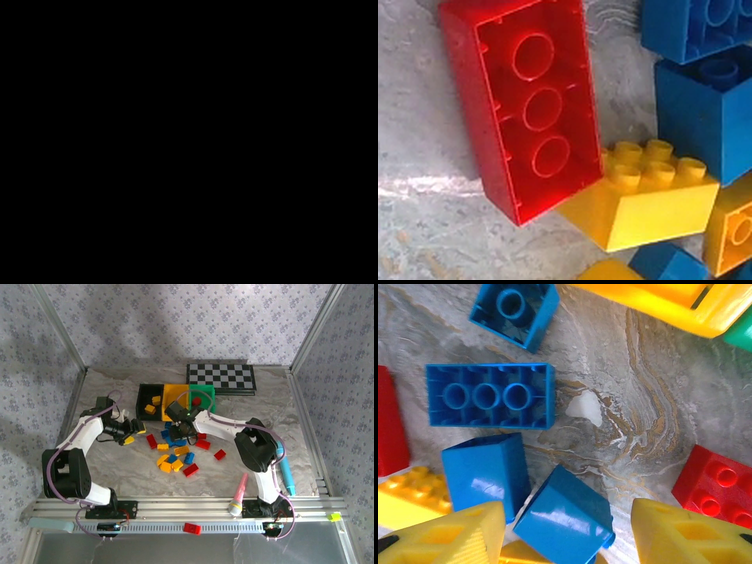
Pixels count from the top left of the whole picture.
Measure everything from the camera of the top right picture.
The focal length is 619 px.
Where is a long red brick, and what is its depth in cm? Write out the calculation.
Location: (528, 90)
Edge pixels: (464, 113), (591, 81)
Size in the image = sqrt((591 - 464)**2 + (113 - 81)**2) = 131 px
True size ~ 3.6 cm
Distance = focal length * true size / size in the image = 619 * 3.6 / 131 = 17.0 cm
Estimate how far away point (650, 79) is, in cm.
22.0
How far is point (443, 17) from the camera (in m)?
0.155
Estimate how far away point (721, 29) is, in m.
0.204
